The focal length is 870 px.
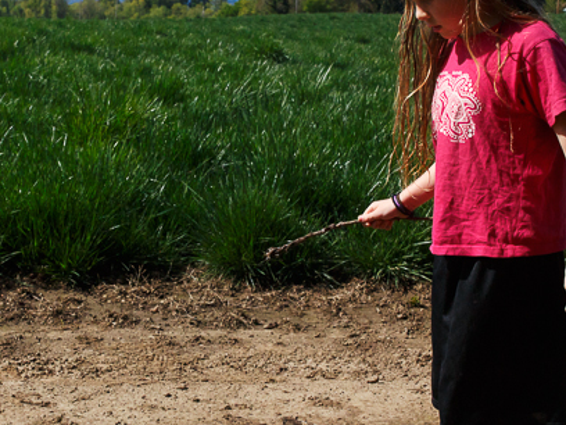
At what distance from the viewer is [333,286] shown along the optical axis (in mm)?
4005

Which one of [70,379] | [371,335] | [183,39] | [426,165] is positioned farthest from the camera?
[183,39]

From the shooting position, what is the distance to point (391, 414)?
2827mm

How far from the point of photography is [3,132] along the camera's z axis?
5.18 metres

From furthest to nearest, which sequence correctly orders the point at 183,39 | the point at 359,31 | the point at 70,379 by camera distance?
the point at 359,31 → the point at 183,39 → the point at 70,379

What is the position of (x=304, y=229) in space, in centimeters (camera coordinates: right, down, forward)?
(10, 8, 420)

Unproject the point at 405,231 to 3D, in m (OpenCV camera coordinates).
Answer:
(0.57, 0.09, 4.14)

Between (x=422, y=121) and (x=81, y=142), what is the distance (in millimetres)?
3248

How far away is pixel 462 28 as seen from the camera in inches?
78.5

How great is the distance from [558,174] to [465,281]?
1.03 ft

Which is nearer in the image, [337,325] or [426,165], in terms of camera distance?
[426,165]

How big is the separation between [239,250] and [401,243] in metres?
0.76

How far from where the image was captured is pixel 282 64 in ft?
31.6

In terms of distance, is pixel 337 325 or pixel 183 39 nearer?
pixel 337 325

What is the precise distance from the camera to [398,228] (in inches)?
163

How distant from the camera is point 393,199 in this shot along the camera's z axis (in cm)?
230

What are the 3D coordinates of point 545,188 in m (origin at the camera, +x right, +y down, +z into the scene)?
(0.57, -0.05, 1.95)

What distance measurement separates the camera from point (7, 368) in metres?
3.00

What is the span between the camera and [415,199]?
89.7 inches

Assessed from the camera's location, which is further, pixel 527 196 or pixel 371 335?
pixel 371 335

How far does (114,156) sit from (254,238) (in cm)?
103

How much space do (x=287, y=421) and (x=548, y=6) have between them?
4.65 feet

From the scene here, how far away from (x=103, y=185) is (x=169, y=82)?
261 centimetres
